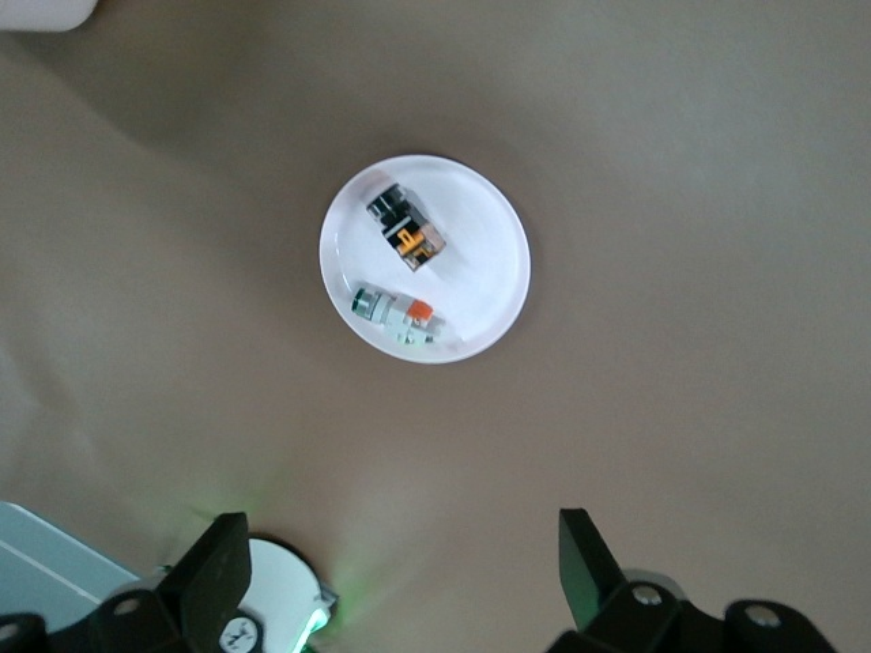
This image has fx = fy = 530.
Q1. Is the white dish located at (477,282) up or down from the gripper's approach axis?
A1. up

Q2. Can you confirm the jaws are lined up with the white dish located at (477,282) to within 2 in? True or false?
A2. false

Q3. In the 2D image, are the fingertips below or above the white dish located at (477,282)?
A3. below

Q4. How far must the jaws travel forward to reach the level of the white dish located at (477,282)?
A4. 0.304 m

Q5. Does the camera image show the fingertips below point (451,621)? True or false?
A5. false

